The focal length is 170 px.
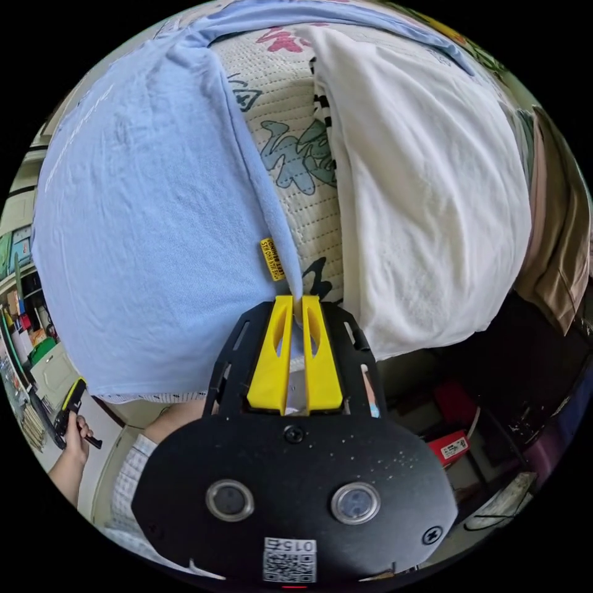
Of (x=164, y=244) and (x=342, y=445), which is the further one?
(x=164, y=244)

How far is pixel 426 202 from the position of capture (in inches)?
4.45

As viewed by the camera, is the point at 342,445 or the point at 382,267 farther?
the point at 382,267

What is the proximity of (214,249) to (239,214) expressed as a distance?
4.2 centimetres

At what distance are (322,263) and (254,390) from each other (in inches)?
5.47

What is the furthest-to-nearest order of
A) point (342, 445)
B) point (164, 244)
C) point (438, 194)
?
1. point (164, 244)
2. point (438, 194)
3. point (342, 445)

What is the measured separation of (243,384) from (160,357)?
8.16 inches

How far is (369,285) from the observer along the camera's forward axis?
0.147m

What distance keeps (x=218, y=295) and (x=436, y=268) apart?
0.737 ft

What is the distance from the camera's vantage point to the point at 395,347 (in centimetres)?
19.0

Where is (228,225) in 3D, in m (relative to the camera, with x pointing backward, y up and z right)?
(-0.149, 0.072, -0.066)

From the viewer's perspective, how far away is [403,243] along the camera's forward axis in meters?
0.139

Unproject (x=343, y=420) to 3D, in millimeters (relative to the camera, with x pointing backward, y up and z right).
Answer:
(-48, -39, 15)

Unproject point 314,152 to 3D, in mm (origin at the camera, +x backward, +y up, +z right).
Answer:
(-133, 146, 16)

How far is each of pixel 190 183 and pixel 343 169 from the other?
0.143 m

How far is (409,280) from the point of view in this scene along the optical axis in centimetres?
14.9

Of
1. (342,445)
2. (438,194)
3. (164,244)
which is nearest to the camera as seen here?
(342,445)

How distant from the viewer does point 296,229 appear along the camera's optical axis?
0.160 m

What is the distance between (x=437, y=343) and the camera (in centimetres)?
19.1

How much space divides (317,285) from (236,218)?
104 millimetres

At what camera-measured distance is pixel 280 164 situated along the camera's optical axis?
13.5 cm

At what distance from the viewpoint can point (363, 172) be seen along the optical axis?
11.6 cm

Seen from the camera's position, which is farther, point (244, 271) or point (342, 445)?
point (244, 271)
